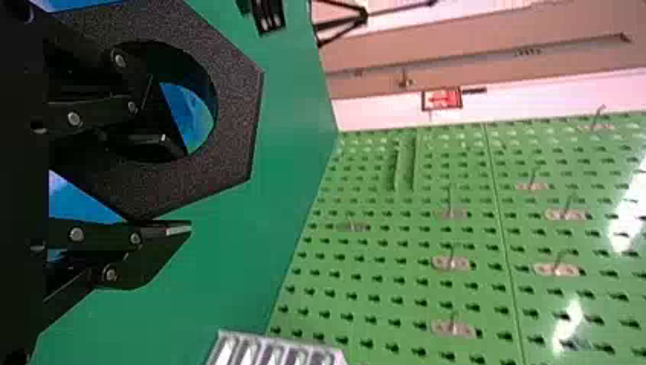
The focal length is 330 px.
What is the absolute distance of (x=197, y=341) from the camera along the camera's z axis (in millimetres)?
518

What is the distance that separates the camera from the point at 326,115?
111.3 cm

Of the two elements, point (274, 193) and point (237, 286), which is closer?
point (237, 286)

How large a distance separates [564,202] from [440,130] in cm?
44.3

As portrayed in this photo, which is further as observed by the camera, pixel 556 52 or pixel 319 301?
pixel 556 52

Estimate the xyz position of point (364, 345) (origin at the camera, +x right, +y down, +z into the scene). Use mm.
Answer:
(83, 328, 654)

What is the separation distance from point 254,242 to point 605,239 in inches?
29.06

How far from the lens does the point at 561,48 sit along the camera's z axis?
63.50 inches

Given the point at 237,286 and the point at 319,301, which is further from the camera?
the point at 319,301

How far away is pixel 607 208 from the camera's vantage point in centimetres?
73.4

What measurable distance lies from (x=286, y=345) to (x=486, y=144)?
2.715ft

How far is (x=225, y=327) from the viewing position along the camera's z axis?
0.586 metres

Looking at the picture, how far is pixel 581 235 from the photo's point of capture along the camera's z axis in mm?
702

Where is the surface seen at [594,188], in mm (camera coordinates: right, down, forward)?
(656, 15, 782)

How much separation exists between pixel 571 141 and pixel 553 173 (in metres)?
0.158

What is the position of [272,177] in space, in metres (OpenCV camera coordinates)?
(-0.115, -0.010, 0.758)

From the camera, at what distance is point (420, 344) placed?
617 mm

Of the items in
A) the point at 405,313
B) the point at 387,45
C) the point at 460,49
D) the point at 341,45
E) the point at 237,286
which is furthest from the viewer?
the point at 341,45

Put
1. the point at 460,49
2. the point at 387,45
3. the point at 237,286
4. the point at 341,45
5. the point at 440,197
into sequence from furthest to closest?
the point at 341,45
the point at 387,45
the point at 460,49
the point at 440,197
the point at 237,286

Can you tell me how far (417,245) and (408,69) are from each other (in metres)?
1.269

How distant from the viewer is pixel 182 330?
19.19 inches

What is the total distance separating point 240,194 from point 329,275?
30.3 cm

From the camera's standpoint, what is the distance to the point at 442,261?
736mm
